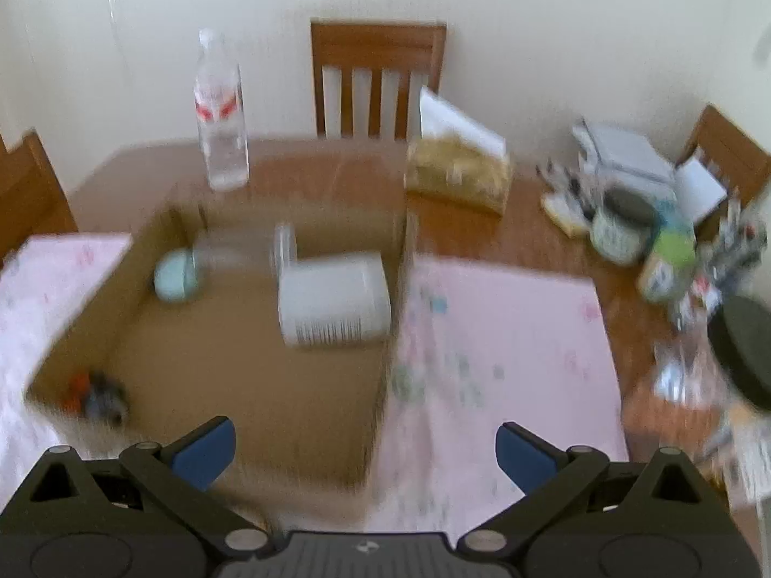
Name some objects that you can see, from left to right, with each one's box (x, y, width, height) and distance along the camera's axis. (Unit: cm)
cardboard box: [26, 202, 390, 306]; 27.7 cm
orange and black object: [62, 370, 66, 56]; 25.4 cm
light green round object: [154, 249, 45, 54]; 34.1 cm
water bottle: [195, 29, 54, 162]; 41.4 cm
wooden chair: [311, 21, 136, 119]; 93.6 cm
gold tissue box: [404, 136, 109, 79]; 45.7 cm
white paper stack: [419, 87, 88, 72]; 43.3 cm
jar with dark lid: [590, 187, 69, 79]; 38.0 cm
green-lidded container: [637, 229, 59, 74]; 33.4 cm
light green round object: [652, 230, 44, 38]; 33.4 cm
white paper stack: [675, 157, 53, 68]; 84.3 cm

